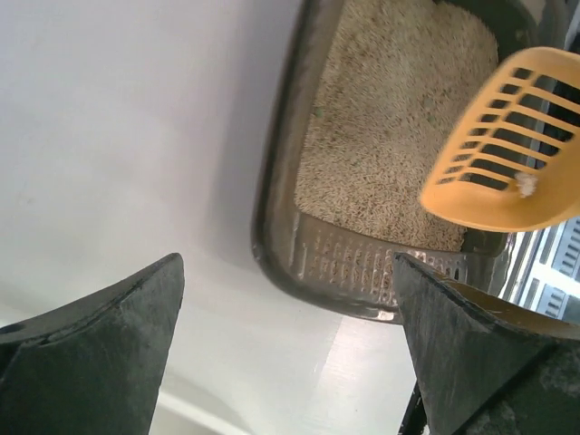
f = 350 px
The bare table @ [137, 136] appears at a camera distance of 13.7 in.
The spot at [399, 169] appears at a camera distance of 15.1 in.
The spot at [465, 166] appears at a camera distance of 8.3 in.
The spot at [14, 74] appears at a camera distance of 12.9 in.
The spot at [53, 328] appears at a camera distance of 2.9 in.
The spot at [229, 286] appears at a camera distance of 14.2 in.
